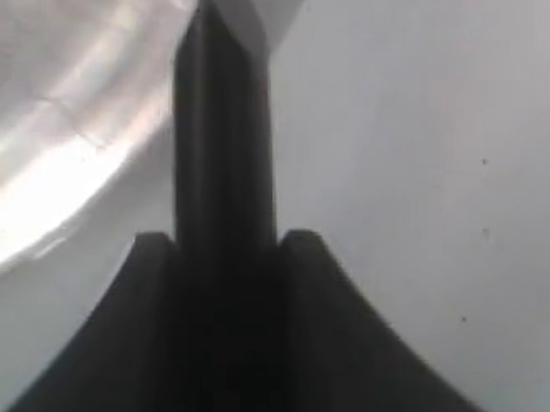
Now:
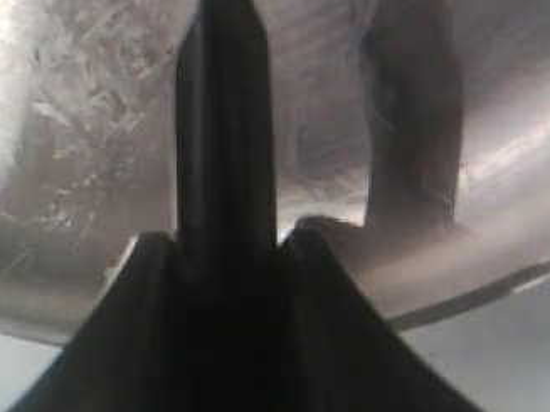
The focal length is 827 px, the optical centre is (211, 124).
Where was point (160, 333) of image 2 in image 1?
on the gripper
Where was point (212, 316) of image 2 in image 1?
on the gripper
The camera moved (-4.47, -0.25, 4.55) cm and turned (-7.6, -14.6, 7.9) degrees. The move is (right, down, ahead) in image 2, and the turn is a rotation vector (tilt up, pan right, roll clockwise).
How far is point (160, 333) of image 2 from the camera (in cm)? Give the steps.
In image 1: it moves with the camera, so can't triangulate
Depth by eye: about 9.3 cm
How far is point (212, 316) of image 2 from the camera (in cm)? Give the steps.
In image 1: it moves with the camera, so can't triangulate
Depth by eye: about 10.2 cm
